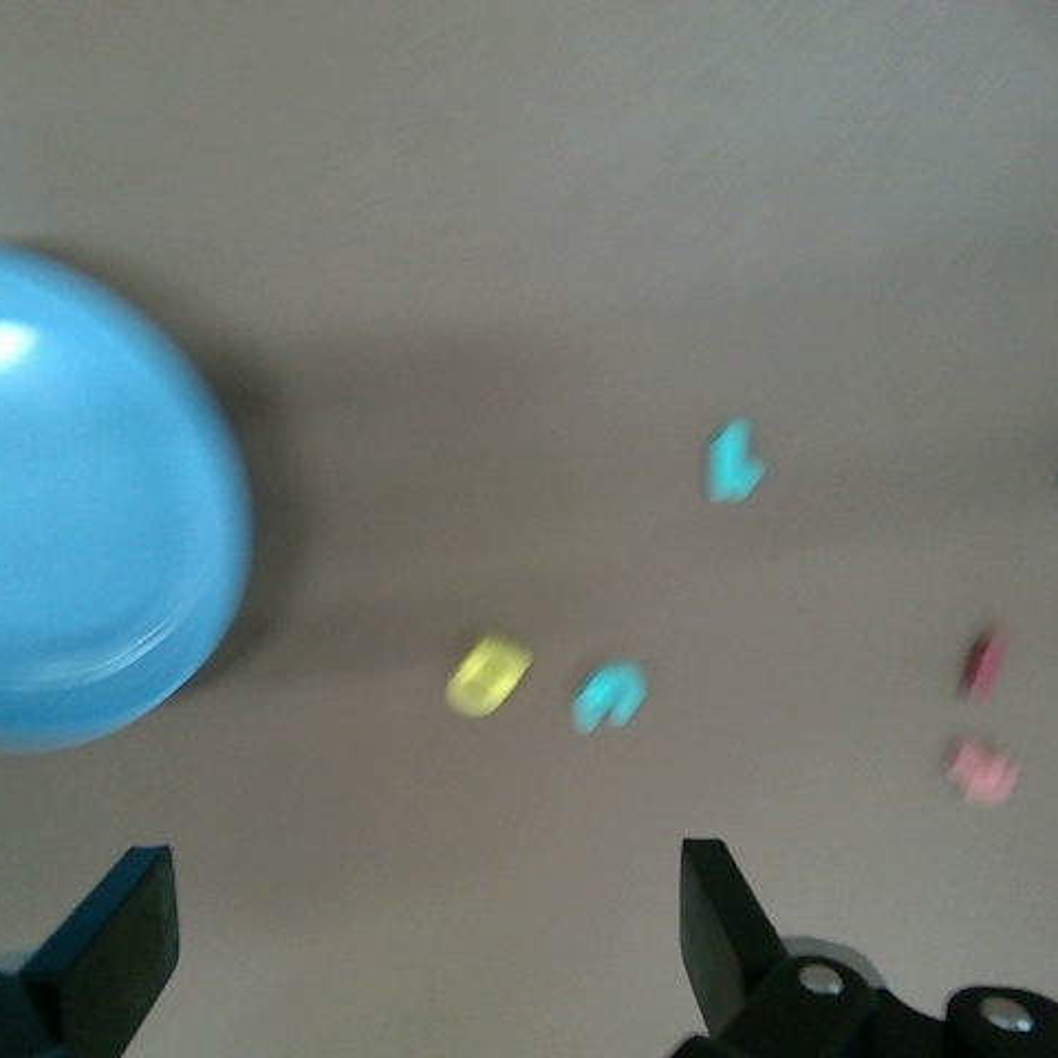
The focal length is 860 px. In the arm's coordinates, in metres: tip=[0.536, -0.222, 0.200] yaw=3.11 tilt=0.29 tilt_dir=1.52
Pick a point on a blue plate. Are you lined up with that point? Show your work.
Blue plate: pixel (12, 508)
Going straight down, the gripper lands at: (463, 508)
Offset right in the picture ≈ -0.183 m
Offset up in the picture ≈ 0.006 m
Picture right, in the arm's axes = (cos(yaw), sin(yaw)) = (cos(3.11), sin(3.11)) = (-1.000, 0.032)
Picture up, in the arm's axes = (-sin(yaw), cos(yaw)) = (-0.032, -1.000)
Move = offset right * picture right + offset up * picture up = -0.183 * (-1.000, 0.032) + 0.006 * (-0.032, -1.000) = (0.183, -0.012) m
Target = tip + move = (0.536, -0.222) + (0.183, -0.012) = (0.719, -0.234) m
Length of the move = sqrt(0.183^2 + (-0.012)^2) = 0.183 m
Lined up (within 0.02 m)? 0.183 >= 0.02, so no
